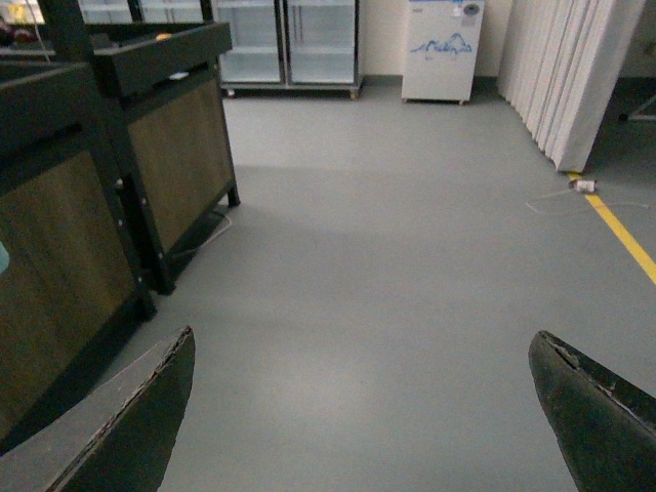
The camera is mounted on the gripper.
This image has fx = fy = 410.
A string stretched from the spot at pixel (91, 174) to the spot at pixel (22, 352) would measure 42.4 cm.
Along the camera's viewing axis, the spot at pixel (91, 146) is 97.2 cm out.
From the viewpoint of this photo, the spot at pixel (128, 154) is 108.5 cm away.
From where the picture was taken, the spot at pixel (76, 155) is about 93.0 cm away.
